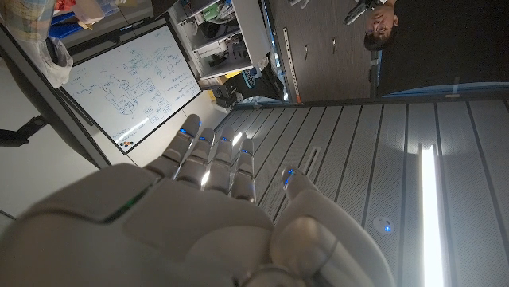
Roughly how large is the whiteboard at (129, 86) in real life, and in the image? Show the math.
Physical size ≈ 111.2 cm
Opposite edges: (90, 119), (178, 46)
Size in the image = √((178 − 90)² + (119 − 46)²) = 114 px
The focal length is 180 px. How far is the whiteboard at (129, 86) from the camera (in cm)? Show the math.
Distance from the camera = focal length × physical size / size in the image = 180 × 111.2 / 114 = 175.6 cm
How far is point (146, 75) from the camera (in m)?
1.803
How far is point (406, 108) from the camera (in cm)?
182.7
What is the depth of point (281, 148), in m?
2.014
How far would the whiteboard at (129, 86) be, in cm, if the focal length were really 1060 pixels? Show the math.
Distance from the camera = focal length × physical size / size in the image = 1060 × 111.2 / 114 = 1034.0 cm
